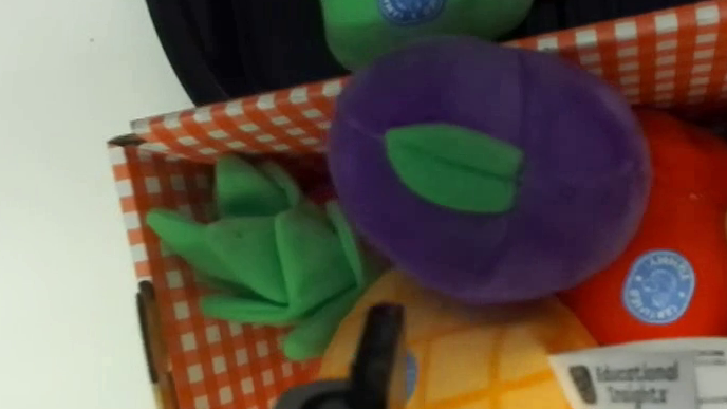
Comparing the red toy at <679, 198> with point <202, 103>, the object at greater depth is point <202, 103>.
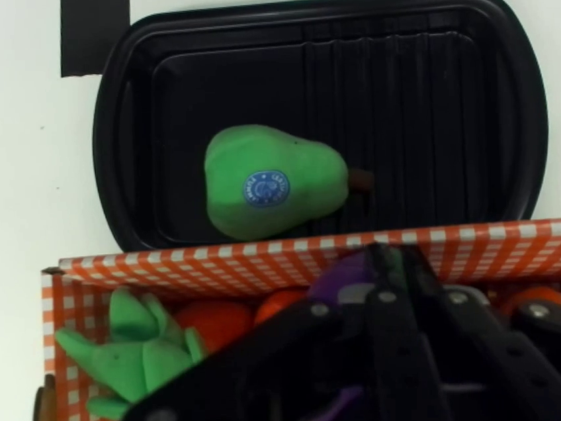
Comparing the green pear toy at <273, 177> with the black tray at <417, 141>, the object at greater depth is the black tray.
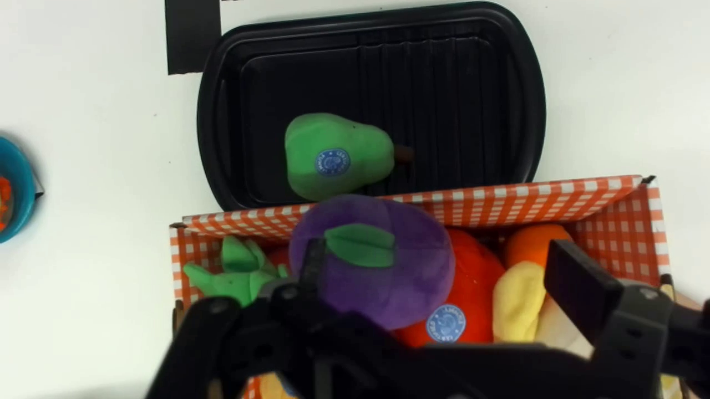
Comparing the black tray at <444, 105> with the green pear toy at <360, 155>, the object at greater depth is the black tray.
